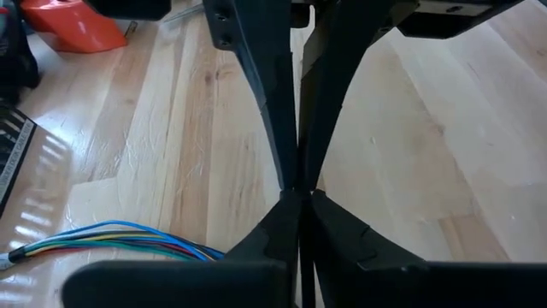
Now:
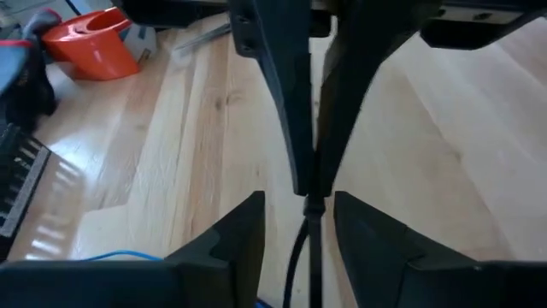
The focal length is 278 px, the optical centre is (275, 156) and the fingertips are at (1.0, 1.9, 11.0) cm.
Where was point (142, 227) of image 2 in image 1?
[132, 198]
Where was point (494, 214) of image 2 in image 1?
[471, 185]
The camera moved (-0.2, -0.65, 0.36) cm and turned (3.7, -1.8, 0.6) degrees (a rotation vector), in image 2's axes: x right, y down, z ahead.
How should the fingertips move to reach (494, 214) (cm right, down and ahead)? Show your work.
In image 1: (471, 185)
Lens distortion: small
Without the rotation = (471, 185) rotated by (-3.7, 1.8, -0.6) degrees = (487, 202)
Parallax in y = 202 - 214 = -12 px
Pixels from centre = 202 - 156 = 46 px
Depth = (focal length * move down - pixels from centre * move ahead) / parallax = (278 * (-0.65) - 46 * 0.36) / (-12) = (-180.7 - 16.56) / (-12) = -197.26 / (-12) = 16.4 cm
Right of the camera: about 13.1 cm
Down from the camera: about 3.5 cm
Offset = (right, down, depth) - fingertips = (13.1, 3.5, 16.4) - (1.0, 1.9, 11.0) = (12.1, 1.6, 5.4) cm
Between the fingers? no
